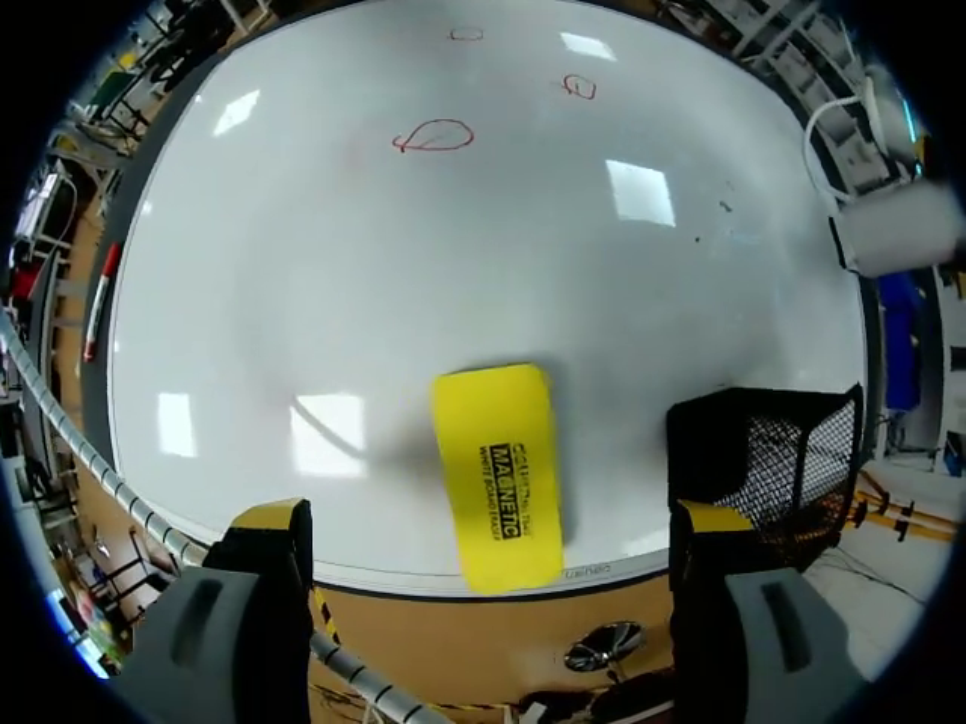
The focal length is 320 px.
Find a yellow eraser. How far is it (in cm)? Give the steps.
Position in the image: (491, 414)
Endpoints: (446, 487), (555, 471)
Apparent span = √((555 − 446)² + (487 − 471)²) = 110 px
True span ≈ 4.8 cm
Distance = focal length × true span / apparent span = 320 × 4.8 / 110 = 14.0 cm
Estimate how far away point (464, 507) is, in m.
0.13
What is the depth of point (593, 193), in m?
0.16
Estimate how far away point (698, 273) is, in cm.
16.7
